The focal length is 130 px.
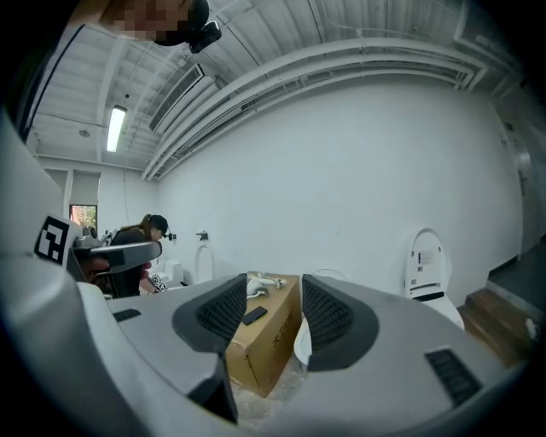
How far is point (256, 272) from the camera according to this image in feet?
4.354

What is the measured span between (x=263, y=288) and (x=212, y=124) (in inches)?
83.37

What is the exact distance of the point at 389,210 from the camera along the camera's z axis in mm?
834

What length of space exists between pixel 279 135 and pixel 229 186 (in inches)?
33.79

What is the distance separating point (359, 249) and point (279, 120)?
1536mm

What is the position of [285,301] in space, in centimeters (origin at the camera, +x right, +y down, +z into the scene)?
(7.6, 61.7, 82.1)

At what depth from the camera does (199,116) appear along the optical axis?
1.228m

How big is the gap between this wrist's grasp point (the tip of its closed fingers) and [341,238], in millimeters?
1074

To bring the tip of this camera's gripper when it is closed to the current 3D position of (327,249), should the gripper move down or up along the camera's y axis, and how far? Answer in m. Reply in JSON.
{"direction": "down", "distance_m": 0.244}

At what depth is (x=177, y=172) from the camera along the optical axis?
2278 millimetres

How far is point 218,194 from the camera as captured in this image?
164.5 cm

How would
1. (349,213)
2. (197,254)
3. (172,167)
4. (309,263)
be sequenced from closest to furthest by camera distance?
1. (349,213)
2. (309,263)
3. (197,254)
4. (172,167)

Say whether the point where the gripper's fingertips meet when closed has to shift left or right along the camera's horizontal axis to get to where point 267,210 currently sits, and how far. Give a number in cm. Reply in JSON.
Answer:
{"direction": "left", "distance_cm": 6.8}

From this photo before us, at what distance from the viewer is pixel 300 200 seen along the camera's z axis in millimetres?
1164

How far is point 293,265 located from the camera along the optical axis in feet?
3.909

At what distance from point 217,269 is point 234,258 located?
0.425 metres

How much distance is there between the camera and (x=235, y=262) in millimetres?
1505

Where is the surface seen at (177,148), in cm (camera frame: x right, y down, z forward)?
(-175.1, -120.7, 185.4)

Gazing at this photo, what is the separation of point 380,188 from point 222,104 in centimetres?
185.9

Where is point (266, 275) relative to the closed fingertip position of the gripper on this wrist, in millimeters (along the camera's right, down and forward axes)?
(-77, 564, 1152)

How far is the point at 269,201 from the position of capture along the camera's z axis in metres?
1.308

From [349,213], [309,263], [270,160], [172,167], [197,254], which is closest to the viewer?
[349,213]

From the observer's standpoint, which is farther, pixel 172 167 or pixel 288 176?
pixel 172 167

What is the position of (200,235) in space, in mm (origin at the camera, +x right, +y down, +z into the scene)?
(-1130, 309, 1779)

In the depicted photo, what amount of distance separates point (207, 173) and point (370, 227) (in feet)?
6.968

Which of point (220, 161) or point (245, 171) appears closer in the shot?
point (245, 171)
